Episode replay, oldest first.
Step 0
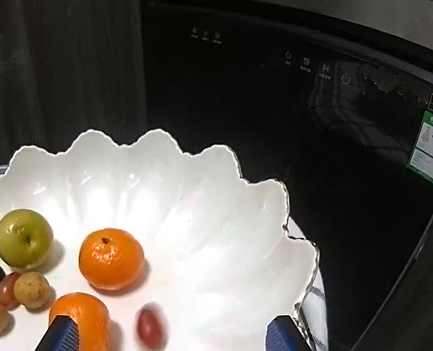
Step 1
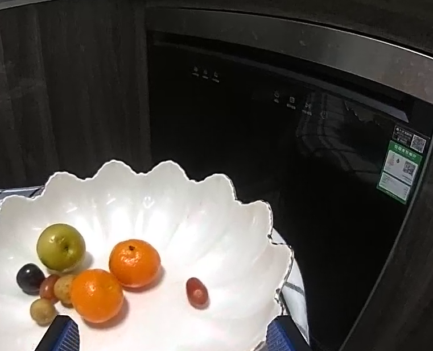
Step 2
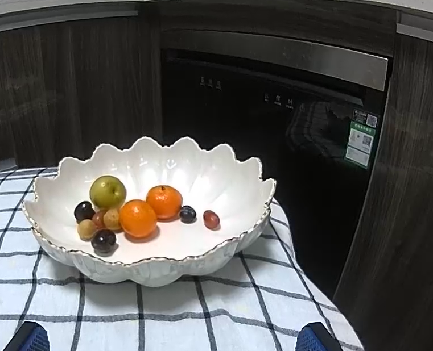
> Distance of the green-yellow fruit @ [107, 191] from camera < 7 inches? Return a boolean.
false
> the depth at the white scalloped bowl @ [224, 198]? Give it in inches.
It's 18.1 inches away.
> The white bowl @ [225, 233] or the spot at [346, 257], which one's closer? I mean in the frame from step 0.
The white bowl @ [225, 233], by the look of it.
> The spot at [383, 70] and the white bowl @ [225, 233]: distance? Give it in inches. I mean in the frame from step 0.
My estimate is 9.3 inches.
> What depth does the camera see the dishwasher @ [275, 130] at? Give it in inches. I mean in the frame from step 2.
It's roughly 25.9 inches from the lens.
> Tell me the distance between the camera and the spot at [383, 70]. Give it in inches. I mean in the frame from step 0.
The depth is 12.7 inches.
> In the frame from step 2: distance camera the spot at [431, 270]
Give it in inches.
17.7 inches, roughly.
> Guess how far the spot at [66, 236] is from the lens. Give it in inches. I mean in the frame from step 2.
It's 14.9 inches away.
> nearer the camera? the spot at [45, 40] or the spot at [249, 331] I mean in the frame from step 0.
The spot at [249, 331], by the look of it.
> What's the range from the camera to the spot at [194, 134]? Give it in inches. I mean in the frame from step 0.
25.5 inches from the camera.
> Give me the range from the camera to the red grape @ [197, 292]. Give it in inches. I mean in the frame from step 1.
Its depth is about 11.1 inches.
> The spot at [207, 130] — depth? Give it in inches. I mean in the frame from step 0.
Roughly 24.3 inches from the viewpoint.
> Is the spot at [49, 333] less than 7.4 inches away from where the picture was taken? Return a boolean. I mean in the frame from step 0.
true
